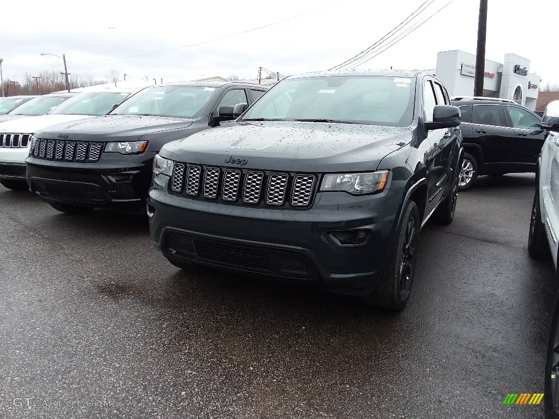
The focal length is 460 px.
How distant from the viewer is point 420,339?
3.07m

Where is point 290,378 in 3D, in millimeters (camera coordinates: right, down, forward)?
(64, 965, 2604)

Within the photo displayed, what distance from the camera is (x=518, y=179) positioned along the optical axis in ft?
34.0

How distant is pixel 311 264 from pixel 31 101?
939 cm

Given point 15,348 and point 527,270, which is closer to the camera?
point 15,348

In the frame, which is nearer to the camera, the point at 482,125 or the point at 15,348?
the point at 15,348

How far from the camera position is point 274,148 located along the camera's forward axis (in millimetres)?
3016

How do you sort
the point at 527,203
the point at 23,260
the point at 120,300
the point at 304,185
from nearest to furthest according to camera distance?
1. the point at 304,185
2. the point at 120,300
3. the point at 23,260
4. the point at 527,203

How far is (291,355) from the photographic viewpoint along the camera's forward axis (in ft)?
9.32

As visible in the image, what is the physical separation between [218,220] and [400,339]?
145 centimetres

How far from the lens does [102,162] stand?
15.8 feet

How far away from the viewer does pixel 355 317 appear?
335cm

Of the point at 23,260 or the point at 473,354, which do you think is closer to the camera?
the point at 473,354

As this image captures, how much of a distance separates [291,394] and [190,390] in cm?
55

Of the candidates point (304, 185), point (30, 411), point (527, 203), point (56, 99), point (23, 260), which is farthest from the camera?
point (56, 99)

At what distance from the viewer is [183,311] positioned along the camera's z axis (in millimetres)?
3400

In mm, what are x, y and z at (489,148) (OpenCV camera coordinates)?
(3926, -1138, 8555)

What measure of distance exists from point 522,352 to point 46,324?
3183 mm

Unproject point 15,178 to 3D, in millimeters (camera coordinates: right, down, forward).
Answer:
(-3850, -458, 6672)

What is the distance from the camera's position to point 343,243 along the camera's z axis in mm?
2754

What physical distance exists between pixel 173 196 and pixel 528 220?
5382 mm

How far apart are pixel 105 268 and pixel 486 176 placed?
31.2 feet

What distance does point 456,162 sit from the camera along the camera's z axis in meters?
5.50
